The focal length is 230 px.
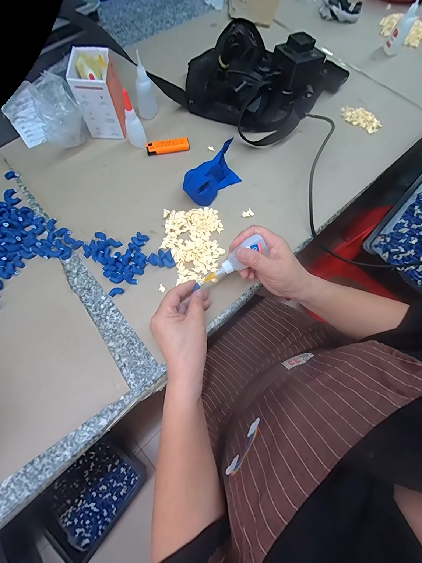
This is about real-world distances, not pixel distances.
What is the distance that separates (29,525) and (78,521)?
0.195m

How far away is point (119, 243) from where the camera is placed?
1.218ft

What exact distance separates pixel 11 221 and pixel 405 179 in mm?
1215

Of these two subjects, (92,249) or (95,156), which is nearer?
(92,249)

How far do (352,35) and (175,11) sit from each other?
48.9cm

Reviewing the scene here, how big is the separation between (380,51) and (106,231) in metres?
0.785

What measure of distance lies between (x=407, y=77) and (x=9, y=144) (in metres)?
0.854

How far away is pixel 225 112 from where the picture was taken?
459 millimetres

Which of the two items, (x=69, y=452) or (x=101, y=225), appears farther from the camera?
(x=101, y=225)

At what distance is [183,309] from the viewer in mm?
318

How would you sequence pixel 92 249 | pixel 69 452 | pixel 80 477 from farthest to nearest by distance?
pixel 80 477, pixel 92 249, pixel 69 452

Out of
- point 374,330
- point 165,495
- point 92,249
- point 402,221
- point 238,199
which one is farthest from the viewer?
point 402,221

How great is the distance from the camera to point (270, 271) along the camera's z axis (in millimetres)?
290

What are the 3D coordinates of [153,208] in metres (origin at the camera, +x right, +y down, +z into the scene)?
(-0.099, -0.126, 0.400)

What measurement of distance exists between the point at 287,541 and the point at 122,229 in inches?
15.76

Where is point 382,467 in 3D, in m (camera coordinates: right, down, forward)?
(0.112, 0.122, 0.152)

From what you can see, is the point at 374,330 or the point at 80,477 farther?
the point at 80,477

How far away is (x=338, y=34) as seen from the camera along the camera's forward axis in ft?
2.110

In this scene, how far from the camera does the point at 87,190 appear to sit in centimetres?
40.6

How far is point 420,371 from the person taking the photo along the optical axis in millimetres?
194

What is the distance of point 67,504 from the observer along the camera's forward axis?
834 millimetres

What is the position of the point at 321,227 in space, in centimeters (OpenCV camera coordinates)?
(18.9, -9.2, 39.8)

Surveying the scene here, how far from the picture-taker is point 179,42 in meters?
0.603
